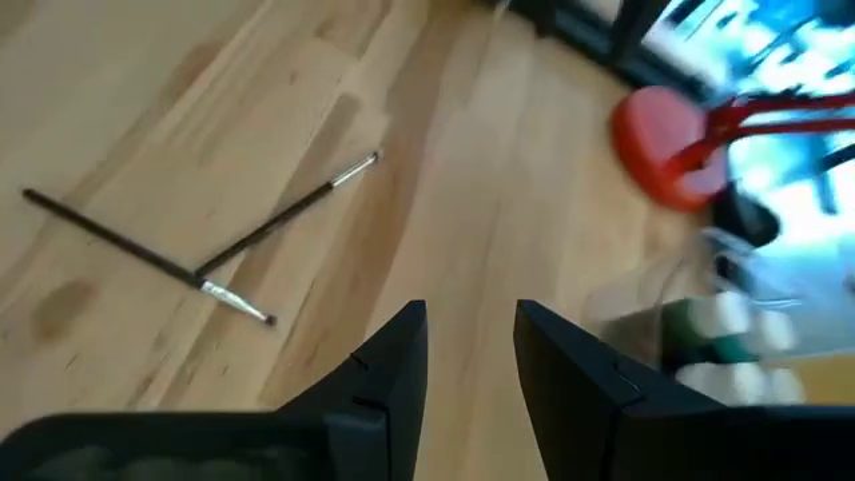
Q1. I need to center on the silver ferrule @ (372, 158). Shift left or right?
A1. Left

Q2. distance from camera to the silver ferrule @ (372, 158)?
A2. 330mm

